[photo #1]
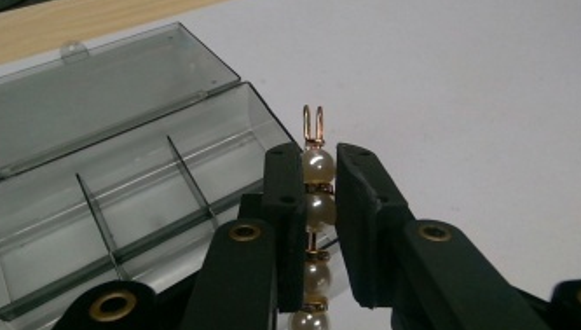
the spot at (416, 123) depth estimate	11.9 in
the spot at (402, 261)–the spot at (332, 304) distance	6.4 in
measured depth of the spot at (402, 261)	2.9 in
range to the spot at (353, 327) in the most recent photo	8.5 in
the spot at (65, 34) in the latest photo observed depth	14.2 in
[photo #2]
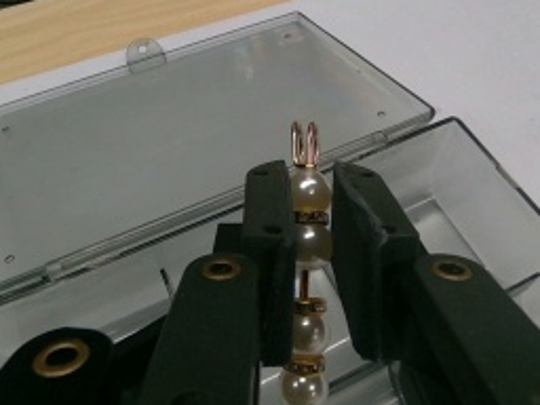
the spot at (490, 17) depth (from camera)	10.4 in
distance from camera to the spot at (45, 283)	5.7 in
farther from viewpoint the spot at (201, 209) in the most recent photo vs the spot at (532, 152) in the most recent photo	The spot at (532, 152) in the most recent photo
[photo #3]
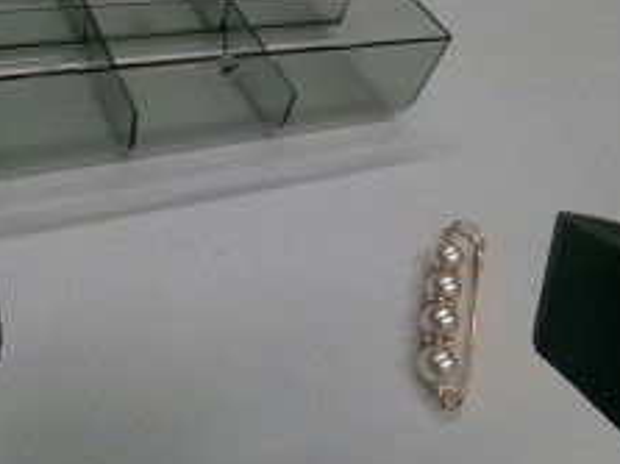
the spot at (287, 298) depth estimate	7.5 in
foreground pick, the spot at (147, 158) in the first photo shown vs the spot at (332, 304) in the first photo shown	The spot at (332, 304) in the first photo shown
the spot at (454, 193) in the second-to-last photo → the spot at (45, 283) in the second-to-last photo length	6.1 in
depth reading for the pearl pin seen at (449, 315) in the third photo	7.7 in
